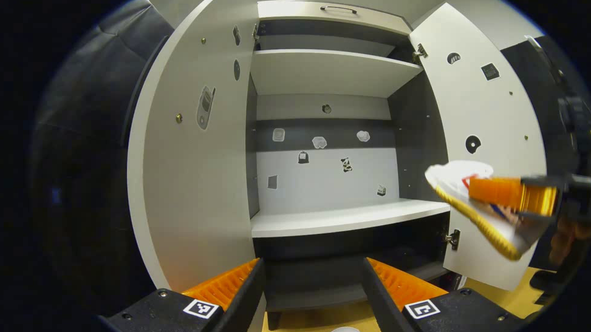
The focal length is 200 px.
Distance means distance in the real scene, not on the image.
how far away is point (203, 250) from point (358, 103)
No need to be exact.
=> 67 centimetres
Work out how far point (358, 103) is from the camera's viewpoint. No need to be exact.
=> 64 centimetres
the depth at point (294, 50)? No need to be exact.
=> 40 centimetres
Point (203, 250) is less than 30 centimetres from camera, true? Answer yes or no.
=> Yes
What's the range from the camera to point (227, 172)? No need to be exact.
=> 23 centimetres
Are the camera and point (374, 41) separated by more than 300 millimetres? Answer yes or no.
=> Yes
